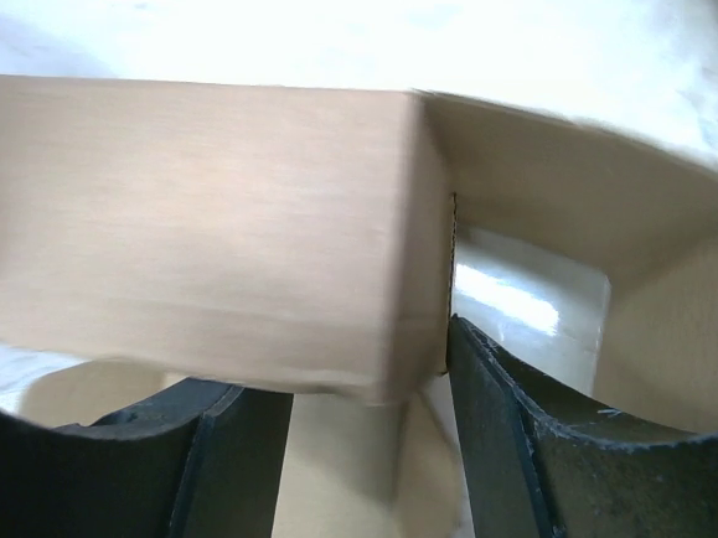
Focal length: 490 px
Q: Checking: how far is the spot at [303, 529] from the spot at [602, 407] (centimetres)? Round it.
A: 14 centimeters
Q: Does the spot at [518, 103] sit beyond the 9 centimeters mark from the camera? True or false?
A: True
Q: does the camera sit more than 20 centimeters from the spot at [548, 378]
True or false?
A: False
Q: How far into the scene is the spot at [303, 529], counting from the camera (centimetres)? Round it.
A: 18 centimeters
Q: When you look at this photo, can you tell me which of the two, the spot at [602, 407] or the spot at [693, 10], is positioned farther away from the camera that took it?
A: The spot at [693, 10]
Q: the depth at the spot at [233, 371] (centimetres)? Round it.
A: 9 centimeters
